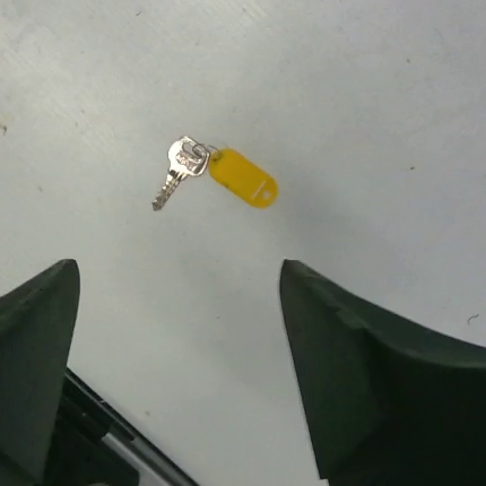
how far left or right do the fingers have to go to be in line with the yellow key
Use cm. Just the number. Positive means right. Answer: 3.5
Going 4.9 cm along the direction the fingers point: short of the yellow key still? True or false? Answer: True
